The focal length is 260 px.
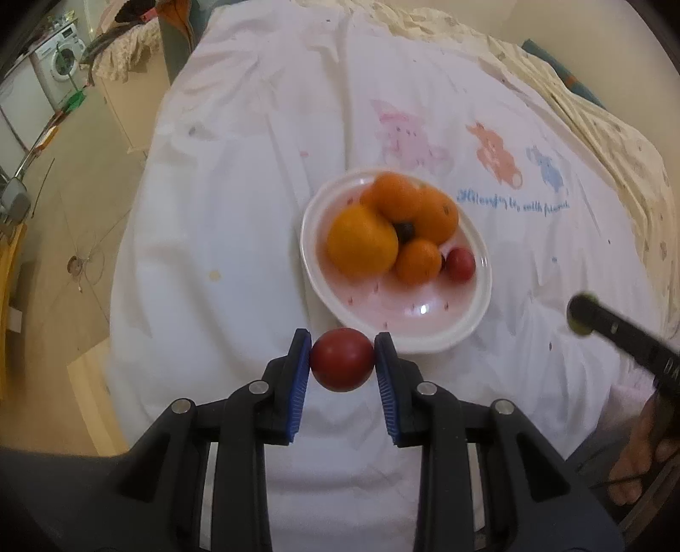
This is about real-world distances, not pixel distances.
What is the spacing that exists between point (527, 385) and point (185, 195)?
0.391m

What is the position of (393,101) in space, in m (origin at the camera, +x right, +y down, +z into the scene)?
(0.084, -0.277, 0.352)

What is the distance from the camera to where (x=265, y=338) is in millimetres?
189

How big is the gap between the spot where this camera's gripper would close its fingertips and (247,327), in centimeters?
9.0

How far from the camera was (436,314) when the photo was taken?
0.237 m

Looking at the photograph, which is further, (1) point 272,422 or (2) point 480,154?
(2) point 480,154

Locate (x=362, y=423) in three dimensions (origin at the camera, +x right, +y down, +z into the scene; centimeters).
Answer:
(1.7, 12.1, 18.5)

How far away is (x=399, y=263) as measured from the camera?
0.751ft

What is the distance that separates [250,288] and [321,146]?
0.611 ft

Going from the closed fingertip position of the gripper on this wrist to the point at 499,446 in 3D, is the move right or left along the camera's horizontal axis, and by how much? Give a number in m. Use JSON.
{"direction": "right", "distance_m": 0.042}

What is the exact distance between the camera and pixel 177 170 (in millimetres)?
214

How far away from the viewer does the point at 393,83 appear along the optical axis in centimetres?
37.4

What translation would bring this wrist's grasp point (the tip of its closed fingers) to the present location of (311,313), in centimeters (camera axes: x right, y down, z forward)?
(-2.4, -0.2, 7.9)

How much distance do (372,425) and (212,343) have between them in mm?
141

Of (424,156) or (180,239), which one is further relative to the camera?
(424,156)

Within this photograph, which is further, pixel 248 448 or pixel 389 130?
pixel 389 130

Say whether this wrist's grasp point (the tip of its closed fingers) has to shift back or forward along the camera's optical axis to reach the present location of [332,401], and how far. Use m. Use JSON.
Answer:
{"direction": "forward", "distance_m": 0.057}

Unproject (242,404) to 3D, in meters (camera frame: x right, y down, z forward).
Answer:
(-0.031, 0.041, 0.069)

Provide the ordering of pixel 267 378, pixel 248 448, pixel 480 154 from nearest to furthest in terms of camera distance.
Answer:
pixel 248 448 → pixel 267 378 → pixel 480 154

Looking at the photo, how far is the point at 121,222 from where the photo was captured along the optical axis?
68.6 cm

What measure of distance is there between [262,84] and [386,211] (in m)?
0.290

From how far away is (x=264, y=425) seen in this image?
6.6 centimetres

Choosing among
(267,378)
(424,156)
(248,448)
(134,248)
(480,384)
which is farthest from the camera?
(424,156)

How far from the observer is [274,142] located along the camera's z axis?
26.0 centimetres

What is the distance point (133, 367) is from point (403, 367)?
209 mm

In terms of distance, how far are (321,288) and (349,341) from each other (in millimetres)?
94

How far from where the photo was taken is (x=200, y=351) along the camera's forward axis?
0.556 ft
